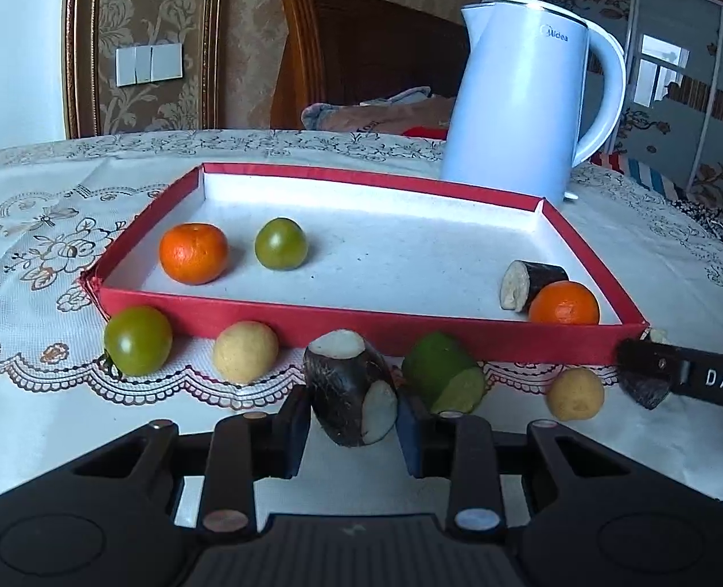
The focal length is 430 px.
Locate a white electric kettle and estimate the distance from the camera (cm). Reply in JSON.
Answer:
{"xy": [523, 100], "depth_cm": 37.3}

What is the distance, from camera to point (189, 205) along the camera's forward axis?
1.062 ft

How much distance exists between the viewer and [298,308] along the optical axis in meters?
0.197

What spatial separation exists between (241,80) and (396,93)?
2.000 ft

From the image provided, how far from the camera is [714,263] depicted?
1.354 ft

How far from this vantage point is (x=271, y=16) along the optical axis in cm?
104.1

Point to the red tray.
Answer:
[357, 325]

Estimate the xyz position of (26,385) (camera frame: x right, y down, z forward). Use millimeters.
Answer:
(-168, 46, 164)

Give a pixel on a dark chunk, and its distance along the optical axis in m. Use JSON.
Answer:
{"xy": [529, 283], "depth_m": 0.239}

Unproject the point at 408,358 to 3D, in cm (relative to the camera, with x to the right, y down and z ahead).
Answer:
(2.1, 2.9, 19.3)

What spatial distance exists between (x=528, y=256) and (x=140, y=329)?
0.287 meters

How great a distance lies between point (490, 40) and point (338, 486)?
41.2 centimetres

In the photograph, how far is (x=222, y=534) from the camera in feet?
0.186

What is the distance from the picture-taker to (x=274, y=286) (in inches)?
10.30

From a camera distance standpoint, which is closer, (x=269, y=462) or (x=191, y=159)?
(x=269, y=462)

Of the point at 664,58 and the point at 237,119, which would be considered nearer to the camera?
the point at 237,119

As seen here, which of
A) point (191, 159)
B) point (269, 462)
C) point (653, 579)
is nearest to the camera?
point (653, 579)

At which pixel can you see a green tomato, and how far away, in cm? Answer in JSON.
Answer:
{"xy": [280, 244], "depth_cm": 26.1}

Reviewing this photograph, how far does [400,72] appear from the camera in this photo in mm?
1445

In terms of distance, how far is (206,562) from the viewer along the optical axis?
0.159 ft

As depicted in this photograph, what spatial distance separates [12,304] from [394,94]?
4.833 feet
